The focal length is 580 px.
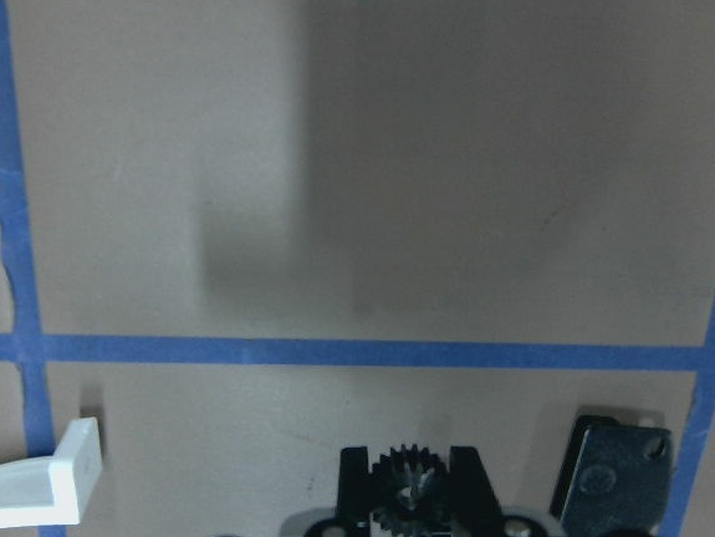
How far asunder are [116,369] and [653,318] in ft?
0.616

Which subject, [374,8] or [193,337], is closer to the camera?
[374,8]

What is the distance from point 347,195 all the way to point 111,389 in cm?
10.4

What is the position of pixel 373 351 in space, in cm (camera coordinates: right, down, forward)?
(0.6, 2.9, 20.0)

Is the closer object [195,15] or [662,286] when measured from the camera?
[195,15]

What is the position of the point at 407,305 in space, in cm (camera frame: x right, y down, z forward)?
(1.7, 1.2, 19.6)

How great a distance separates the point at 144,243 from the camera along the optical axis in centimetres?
18.4

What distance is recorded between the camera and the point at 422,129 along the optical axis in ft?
0.590

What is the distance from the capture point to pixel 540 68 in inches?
6.97

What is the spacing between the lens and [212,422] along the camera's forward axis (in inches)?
8.00

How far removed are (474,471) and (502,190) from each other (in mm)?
91

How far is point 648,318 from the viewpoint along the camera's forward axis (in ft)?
0.668

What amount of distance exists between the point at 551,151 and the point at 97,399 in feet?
0.567

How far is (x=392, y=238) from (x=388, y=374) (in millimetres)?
50

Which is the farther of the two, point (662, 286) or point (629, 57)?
point (662, 286)

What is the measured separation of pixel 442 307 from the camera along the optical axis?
0.197m

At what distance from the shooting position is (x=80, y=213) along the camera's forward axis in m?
0.180

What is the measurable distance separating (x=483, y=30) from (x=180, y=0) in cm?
8.8

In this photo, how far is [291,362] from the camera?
199 mm

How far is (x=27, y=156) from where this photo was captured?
174 mm

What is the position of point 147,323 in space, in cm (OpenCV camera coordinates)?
(-6.9, 1.8, 19.1)
